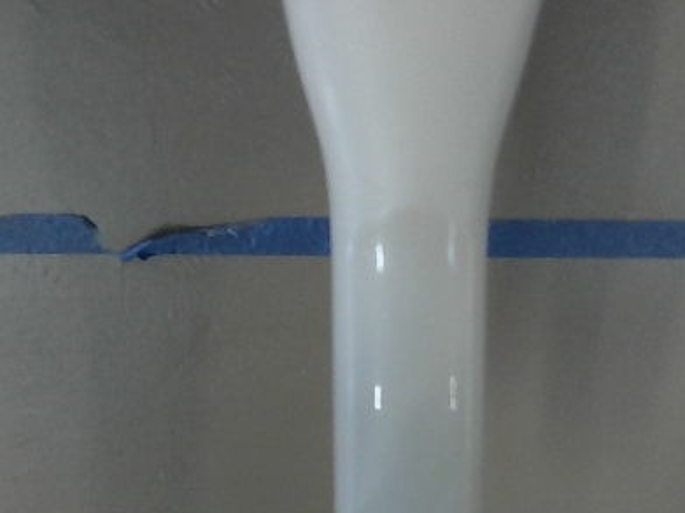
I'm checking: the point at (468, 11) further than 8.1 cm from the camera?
Yes.
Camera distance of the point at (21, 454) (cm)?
21.7 cm.
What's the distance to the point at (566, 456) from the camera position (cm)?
22.4 cm.
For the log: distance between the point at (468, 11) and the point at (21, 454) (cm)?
17.0 cm.
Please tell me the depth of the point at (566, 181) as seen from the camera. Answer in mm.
190 mm.
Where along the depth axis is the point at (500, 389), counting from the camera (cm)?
21.3 cm.
